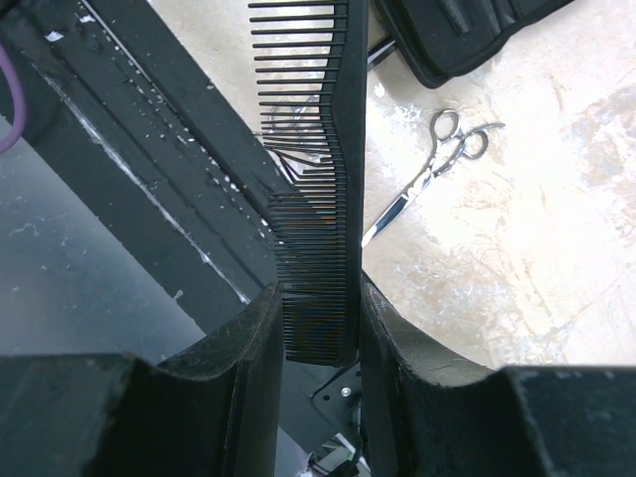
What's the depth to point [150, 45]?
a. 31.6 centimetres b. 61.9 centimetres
a
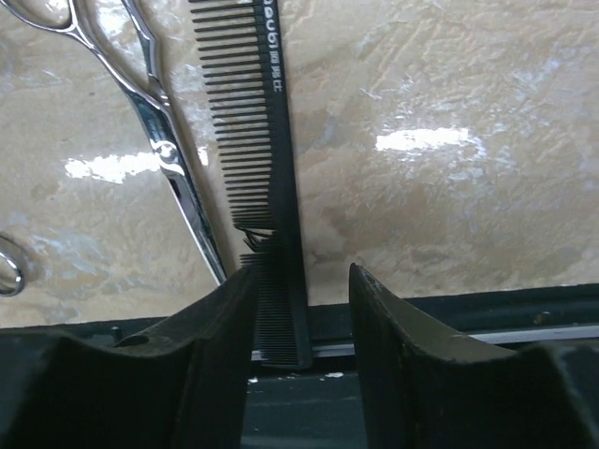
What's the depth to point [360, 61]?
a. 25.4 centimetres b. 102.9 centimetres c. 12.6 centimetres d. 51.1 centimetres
c
